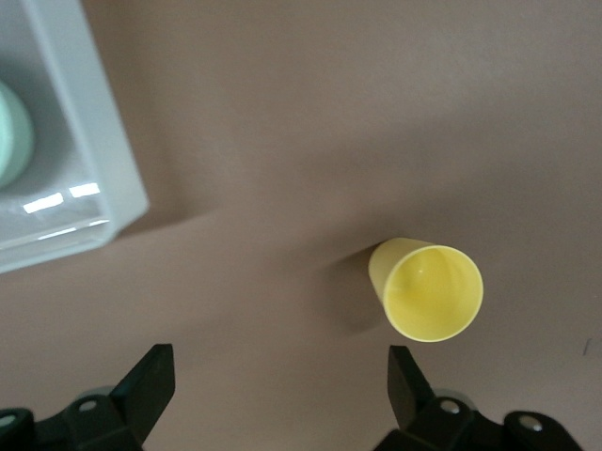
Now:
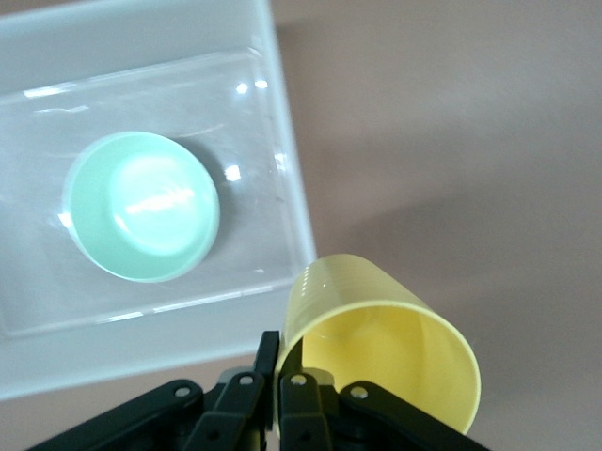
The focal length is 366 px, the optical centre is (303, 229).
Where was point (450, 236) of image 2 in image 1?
[302, 149]
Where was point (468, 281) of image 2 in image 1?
[329, 198]
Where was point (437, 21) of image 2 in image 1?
out of view
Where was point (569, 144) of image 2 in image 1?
[418, 41]
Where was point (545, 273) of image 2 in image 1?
[410, 185]
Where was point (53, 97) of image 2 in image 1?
out of view
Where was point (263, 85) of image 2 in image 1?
out of view
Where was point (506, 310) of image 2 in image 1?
[374, 228]
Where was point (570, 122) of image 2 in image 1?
[416, 17]
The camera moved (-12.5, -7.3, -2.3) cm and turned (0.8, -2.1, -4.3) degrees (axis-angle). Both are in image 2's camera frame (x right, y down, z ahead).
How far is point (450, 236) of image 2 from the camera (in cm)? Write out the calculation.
Match in image 1: (302, 149)
Lens distortion: small
With the camera's turn undone = (302, 149) rotated by (-0.8, 2.1, 4.3) degrees = (321, 155)
Shift in x = 321 - 450 = -129 px
Pixels from centre = 321 - 303 = 18 px
Depth = (focal length · move right - pixels from centre · move ahead) / shift = (366 · (-12.5) - 18 · (-2.3)) / (-129) = (-4575 - (-41.4)) / (-129) = -4533.6 / (-129) = 35.1 cm
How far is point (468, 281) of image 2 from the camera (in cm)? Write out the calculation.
Match in image 1: (329, 198)
Lens distortion: small
With the camera's turn undone = (329, 198) rotated by (-0.8, 2.1, 4.3) degrees = (345, 206)
Shift in x = 345 - 468 = -123 px
Pixels from centre = 345 - 303 = 42 px
Depth = (focal length · move right - pixels from centre · move ahead) / shift = (366 · (-12.5) - 42 · (-2.3)) / (-123) = (-4575 - (-96.6)) / (-123) = -4478.4 / (-123) = 36.4 cm
